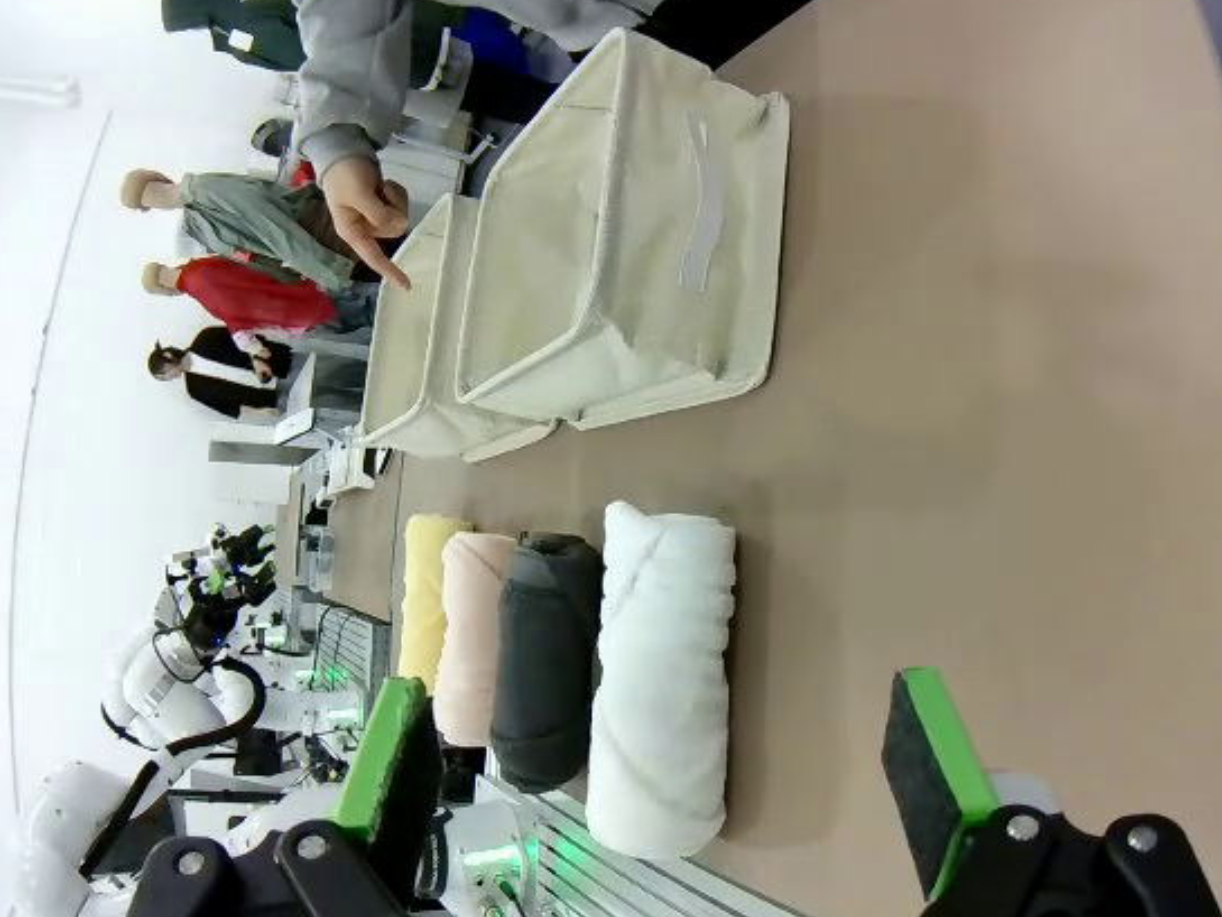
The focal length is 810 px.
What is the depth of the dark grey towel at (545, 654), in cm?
65.9
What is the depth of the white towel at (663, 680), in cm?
49.2
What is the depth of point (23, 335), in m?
3.655
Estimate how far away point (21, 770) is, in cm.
333.3
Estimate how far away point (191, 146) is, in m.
4.331
